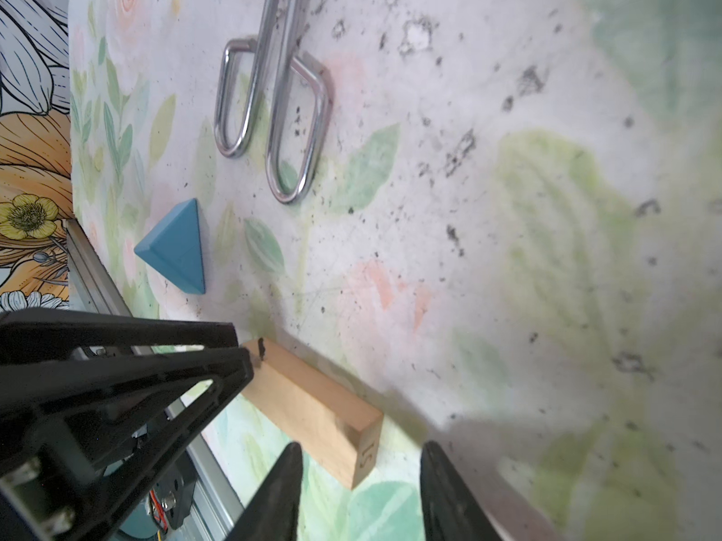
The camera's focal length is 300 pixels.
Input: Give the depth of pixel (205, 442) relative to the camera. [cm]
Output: I'd say 21.5 centimetres.
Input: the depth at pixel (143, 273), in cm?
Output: Roughly 25.6 centimetres.
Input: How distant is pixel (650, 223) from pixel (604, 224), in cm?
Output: Looks like 0.8 centimetres.
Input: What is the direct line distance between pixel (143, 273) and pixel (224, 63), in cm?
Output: roughly 18.6 centimetres
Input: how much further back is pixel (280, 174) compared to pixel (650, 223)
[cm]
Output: Pixel (280, 174) is 7.2 centimetres farther back.
